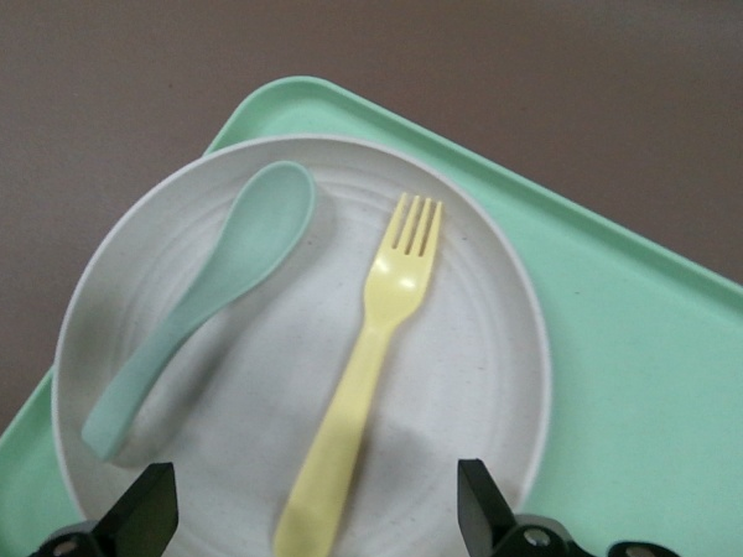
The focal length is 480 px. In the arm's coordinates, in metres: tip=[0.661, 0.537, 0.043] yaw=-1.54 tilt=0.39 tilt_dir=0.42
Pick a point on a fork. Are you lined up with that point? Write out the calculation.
Fork: pixel (400, 272)
Where the gripper would land: (332, 466)
Gap right in the image ≈ 0.029 m
Gap up in the image ≈ 0.077 m
Image right, in the arm's axes = (cos(yaw), sin(yaw)) = (cos(-1.54), sin(-1.54)) = (0.031, -1.000)
Image up, in the arm's axes = (-sin(yaw), cos(yaw)) = (1.000, 0.031)
Move = gap right * image right + gap up * image up = 0.029 * (0.031, -1.000) + 0.077 * (1.000, 0.031) = (0.078, -0.027) m
New position = tip + move = (0.661, 0.537) + (0.078, -0.027) = (0.739, 0.510) m
Distance to move = sqrt(0.078^2 + (-0.027)^2) = 0.083 m
Lined up (within 0.02 m)? 0.083 >= 0.02, so no
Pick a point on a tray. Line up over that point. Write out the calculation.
Tray: pixel (639, 467)
Where the gripper would land: (332, 466)
Gap right in the image ≈ 0.119 m
Gap up in the image ≈ -0.002 m
Image right, in the arm's axes = (cos(yaw), sin(yaw)) = (cos(-1.54), sin(-1.54)) = (0.031, -1.000)
Image up, in the arm's axes = (-sin(yaw), cos(yaw)) = (1.000, 0.031)
Move = gap right * image right + gap up * image up = 0.119 * (0.031, -1.000) + (-0.002) * (1.000, 0.031) = (0.002, -0.119) m
New position = tip + move = (0.661, 0.537) + (0.002, -0.119) = (0.663, 0.418) m
Distance to move = sqrt(0.002^2 + (-0.119)^2) = 0.119 m
Lined up before moving (within 0.02 m)? 0.119 >= 0.02, so no
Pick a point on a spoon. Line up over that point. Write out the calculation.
Spoon: pixel (268, 219)
Where the gripper would land: (332, 466)
Gap right in the image ≈ -0.025 m
Gap up in the image ≈ 0.100 m
Image right, in the arm's axes = (cos(yaw), sin(yaw)) = (cos(-1.54), sin(-1.54)) = (0.031, -1.000)
Image up, in the arm's axes = (-sin(yaw), cos(yaw)) = (1.000, 0.031)
Move = gap right * image right + gap up * image up = -0.025 * (0.031, -1.000) + 0.100 * (1.000, 0.031) = (0.099, 0.028) m
New position = tip + move = (0.661, 0.537) + (0.099, 0.028) = (0.760, 0.565) m
Distance to move = sqrt(0.099^2 + 0.028^2) = 0.103 m
Lined up before moving (within 0.02 m)? 0.103 >= 0.02, so no
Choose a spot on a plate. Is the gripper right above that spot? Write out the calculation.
Plate: pixel (235, 409)
Where the gripper would land: (332, 466)
Gap right in the image ≈ -0.043 m
Gap up in the image ≈ 0.023 m
Image right, in the arm's axes = (cos(yaw), sin(yaw)) = (cos(-1.54), sin(-1.54)) = (0.031, -1.000)
Image up, in the arm's axes = (-sin(yaw), cos(yaw)) = (1.000, 0.031)
Move = gap right * image right + gap up * image up = -0.043 * (0.031, -1.000) + 0.023 * (1.000, 0.031) = (0.022, 0.044) m
New position = tip + move = (0.661, 0.537) + (0.022, 0.044) = (0.683, 0.581) m
Distance to move = sqrt(0.022^2 + 0.044^2) = 0.049 m
Lined up (within 0.02 m)? 0.049 >= 0.02, so no
